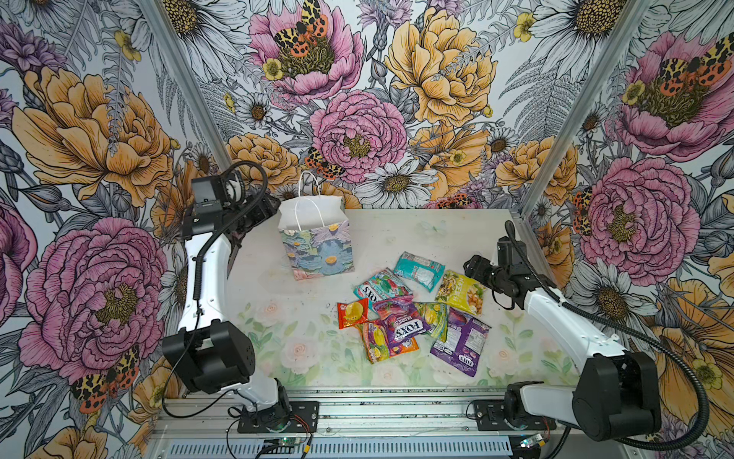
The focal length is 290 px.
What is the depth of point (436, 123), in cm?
98.2
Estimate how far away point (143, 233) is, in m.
0.71
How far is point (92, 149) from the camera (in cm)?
57.9
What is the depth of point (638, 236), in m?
0.75
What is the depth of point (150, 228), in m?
0.73
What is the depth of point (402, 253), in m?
1.09
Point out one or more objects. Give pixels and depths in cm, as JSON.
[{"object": "small red lemon sachet", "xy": [353, 313], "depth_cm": 93.2}]
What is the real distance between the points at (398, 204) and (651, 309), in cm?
86.4
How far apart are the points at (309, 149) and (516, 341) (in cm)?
93.7
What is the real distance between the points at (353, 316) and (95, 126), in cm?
76.3
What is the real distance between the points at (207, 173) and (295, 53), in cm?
48.6
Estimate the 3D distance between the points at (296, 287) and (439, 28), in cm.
89.0
